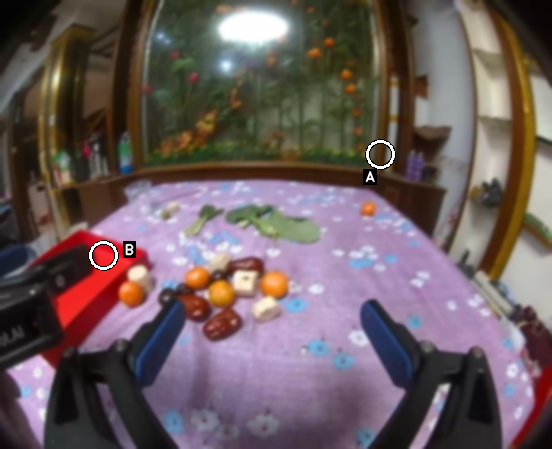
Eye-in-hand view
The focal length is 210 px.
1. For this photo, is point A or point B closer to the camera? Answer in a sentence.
Point B is closest.
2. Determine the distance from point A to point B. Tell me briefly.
~161.7 centimetres
